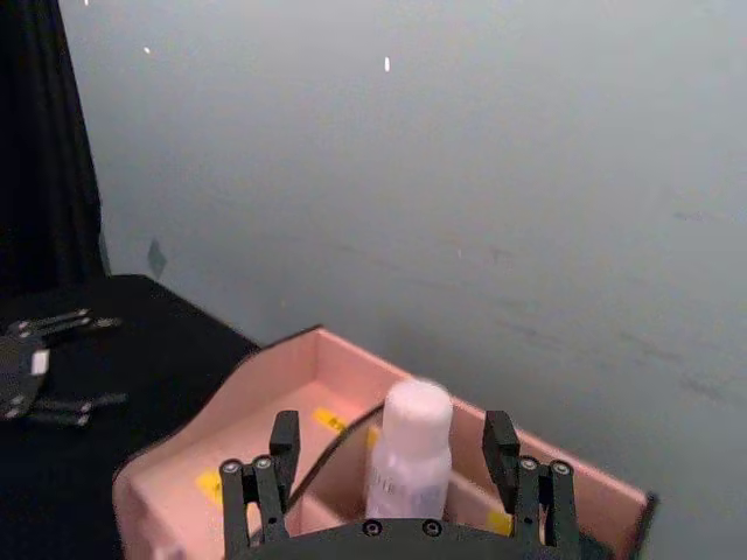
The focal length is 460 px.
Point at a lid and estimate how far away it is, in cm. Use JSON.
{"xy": [418, 407], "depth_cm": 22.8}
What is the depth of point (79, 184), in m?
0.86
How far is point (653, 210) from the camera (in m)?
0.30
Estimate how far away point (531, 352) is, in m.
0.38
